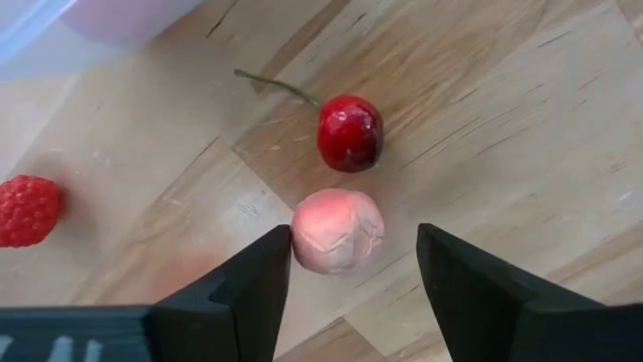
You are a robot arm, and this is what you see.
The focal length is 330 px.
How much jaw opening does the small pink fruit require?
=> 29 mm.
Pick the nearer of the dark red cherry and the raspberry.
=> The dark red cherry.
What distance is the small pink fruit from the camera at?
=> 90 mm.
Now find how far the dark red cherry at (350, 133) is from the small pink fruit at (338, 230).
=> 28 mm.
